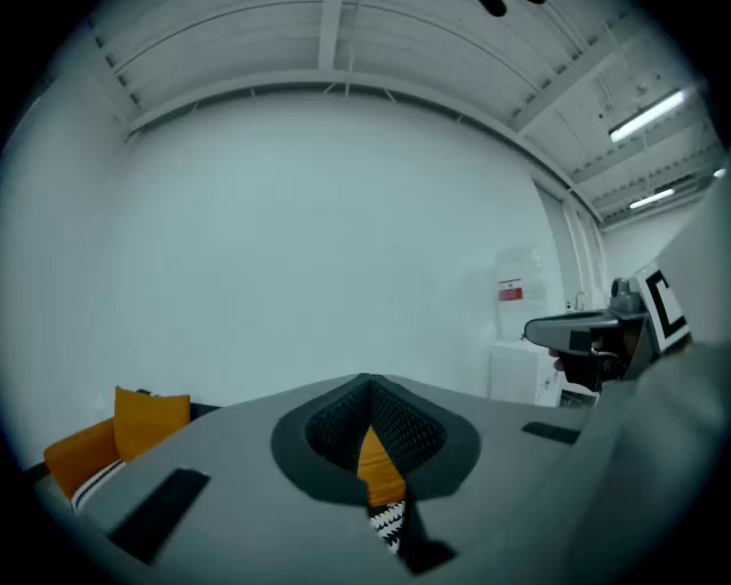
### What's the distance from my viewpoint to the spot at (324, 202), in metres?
0.748m

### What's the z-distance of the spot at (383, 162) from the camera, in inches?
33.0in

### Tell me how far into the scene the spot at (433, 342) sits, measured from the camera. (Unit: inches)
30.4in

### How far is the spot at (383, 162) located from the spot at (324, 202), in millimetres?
430mm

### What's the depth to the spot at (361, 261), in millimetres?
751mm

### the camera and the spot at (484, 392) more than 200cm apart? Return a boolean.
false

